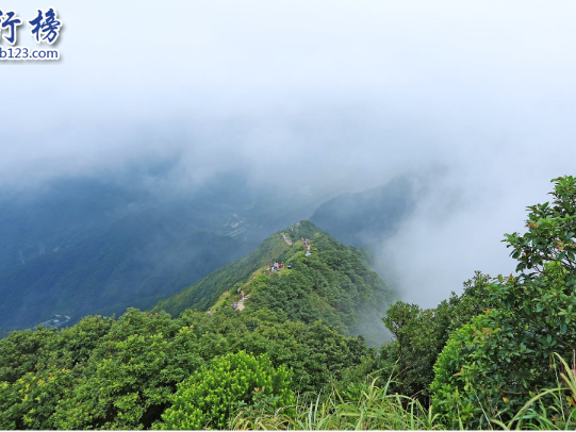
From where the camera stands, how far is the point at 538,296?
4.30 m

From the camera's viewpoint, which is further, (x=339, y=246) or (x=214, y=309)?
(x=339, y=246)

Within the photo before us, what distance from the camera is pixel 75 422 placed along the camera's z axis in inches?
388

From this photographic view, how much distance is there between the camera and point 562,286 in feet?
13.8

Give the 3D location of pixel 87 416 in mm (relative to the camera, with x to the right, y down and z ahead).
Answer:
(-6618, 6679, 10277)

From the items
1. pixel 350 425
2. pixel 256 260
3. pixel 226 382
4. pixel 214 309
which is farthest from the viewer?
pixel 256 260

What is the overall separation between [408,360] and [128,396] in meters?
10.7

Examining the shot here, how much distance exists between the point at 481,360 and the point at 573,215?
258cm

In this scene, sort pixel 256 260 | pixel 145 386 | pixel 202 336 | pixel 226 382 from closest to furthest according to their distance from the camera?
pixel 226 382, pixel 145 386, pixel 202 336, pixel 256 260

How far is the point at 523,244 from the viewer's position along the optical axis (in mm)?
4444

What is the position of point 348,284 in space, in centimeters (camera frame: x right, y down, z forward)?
(1215, 1380, 6017)

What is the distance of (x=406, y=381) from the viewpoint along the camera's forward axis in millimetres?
11604

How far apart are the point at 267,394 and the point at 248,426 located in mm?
2413

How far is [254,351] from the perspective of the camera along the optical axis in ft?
46.9

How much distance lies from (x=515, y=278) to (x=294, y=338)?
17.9m

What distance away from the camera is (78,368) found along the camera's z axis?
47.0 ft

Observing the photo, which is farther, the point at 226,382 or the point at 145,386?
the point at 145,386

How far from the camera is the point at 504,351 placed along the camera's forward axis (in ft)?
14.4

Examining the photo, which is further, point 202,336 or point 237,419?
point 202,336

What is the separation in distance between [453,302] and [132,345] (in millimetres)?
15672

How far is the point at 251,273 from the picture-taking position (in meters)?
59.0

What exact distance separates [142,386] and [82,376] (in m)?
3.78

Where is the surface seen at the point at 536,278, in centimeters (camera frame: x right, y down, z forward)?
(377, 96, 451)
